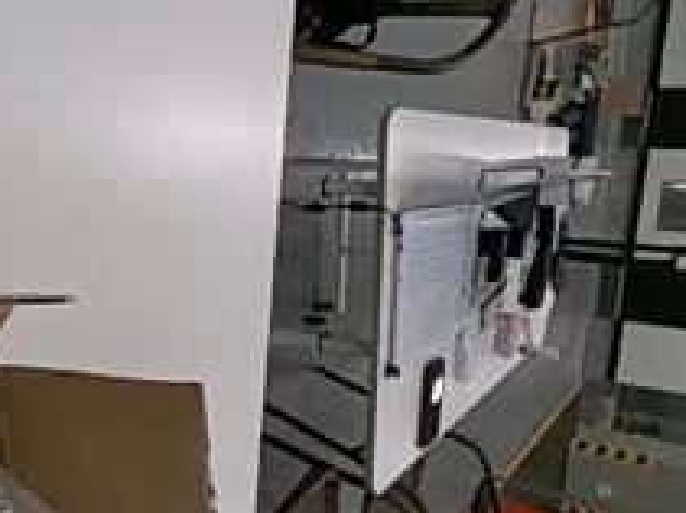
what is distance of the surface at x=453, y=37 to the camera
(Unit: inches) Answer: 133.5 inches
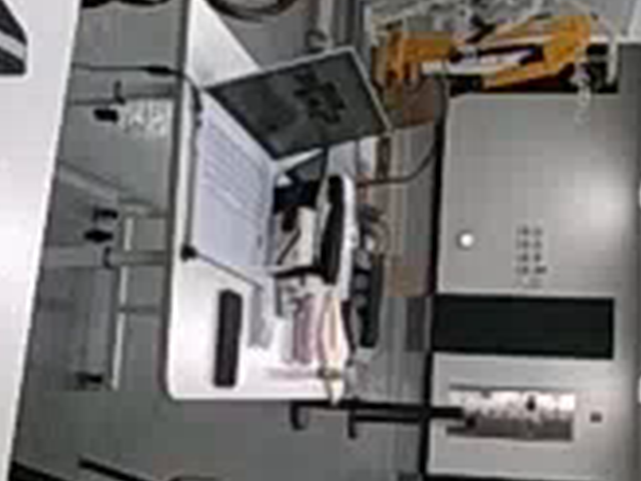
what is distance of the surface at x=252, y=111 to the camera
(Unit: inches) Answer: 54.5 inches
